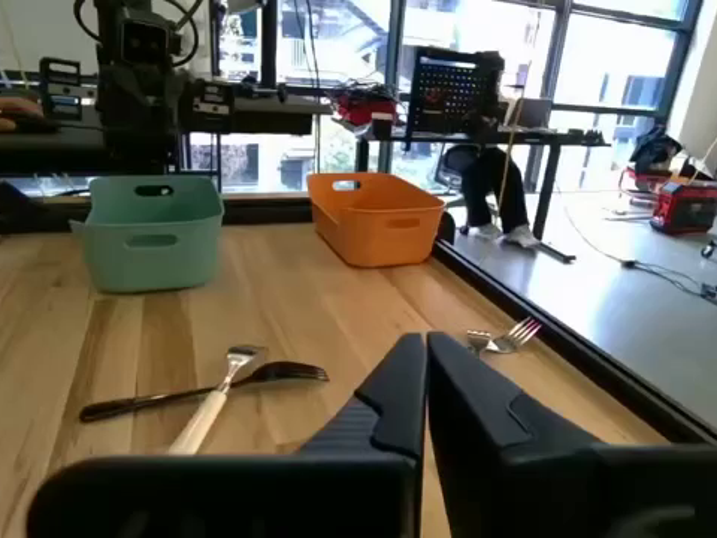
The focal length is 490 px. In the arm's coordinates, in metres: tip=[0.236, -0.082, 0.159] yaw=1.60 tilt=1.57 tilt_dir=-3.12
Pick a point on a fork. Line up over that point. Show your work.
Fork: at (502, 344)
Spot straight below the gripper: below the image
Gap right in the image ~ 0.121 m
Gap up in the image ~ 0.313 m
Image right, in the arm's axes = (cos(yaw), sin(yaw)) = (cos(1.60), sin(1.60)) = (-0.029, 1.000)
Image up, in the arm's axes = (-sin(yaw), cos(yaw)) = (-1.000, -0.029)
Move = gap right * image right + gap up * image up = 0.121 * (-0.029, 1.000) + 0.313 * (-1.000, -0.029) = (-0.317, 0.112) m
New position = tip + move = (0.236, -0.082) + (-0.317, 0.112) = (-0.081, 0.030) m
Length of the move = sqrt((-0.317)**2 + 0.112**2) = 0.336 m
Lined up already (within 0.02 m)? 0.336 >= 0.02, so no
